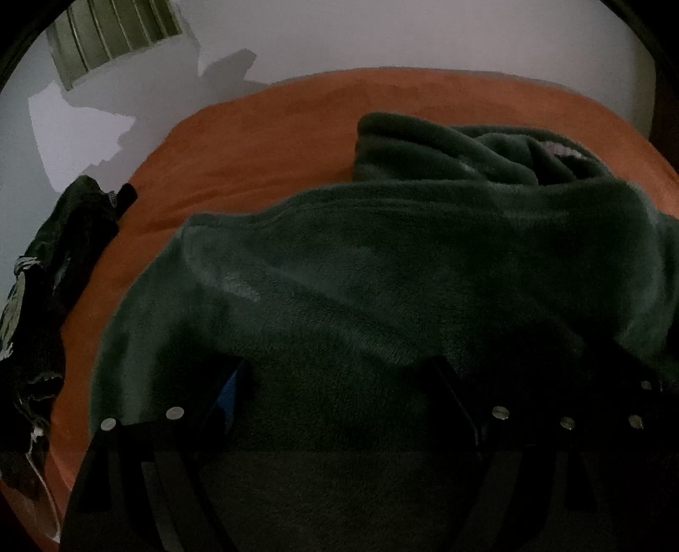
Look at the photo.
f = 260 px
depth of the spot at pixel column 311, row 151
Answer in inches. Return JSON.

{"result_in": 12.9}

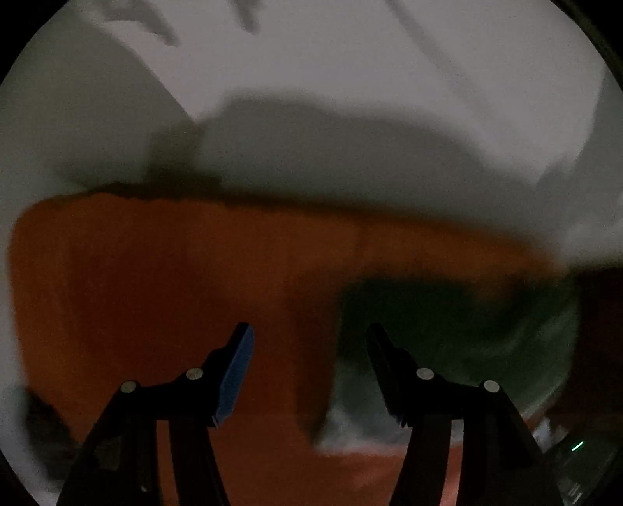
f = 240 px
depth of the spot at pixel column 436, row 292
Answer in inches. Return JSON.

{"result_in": 16.2}

